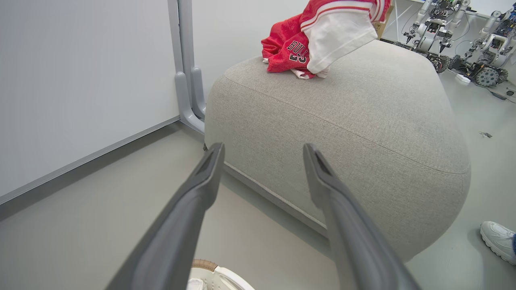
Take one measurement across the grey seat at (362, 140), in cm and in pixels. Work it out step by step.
Physical size ~ 51.8 cm
Edges: (210, 91), (471, 176)
Size in pixels = sqrt((471 - 210)**2 + (176 - 91)**2) = 274 px
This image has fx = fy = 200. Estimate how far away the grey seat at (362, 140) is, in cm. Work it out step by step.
Depth = focal length * physical size / size in pixels = 200 * 51.8 / 274 = 37.8 cm
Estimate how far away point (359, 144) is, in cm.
32.8
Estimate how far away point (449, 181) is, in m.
0.291
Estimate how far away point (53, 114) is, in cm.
41.4
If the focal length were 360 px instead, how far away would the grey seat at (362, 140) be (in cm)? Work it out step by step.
Depth = focal length * physical size / size in pixels = 360 * 51.8 / 274 = 68.1 cm
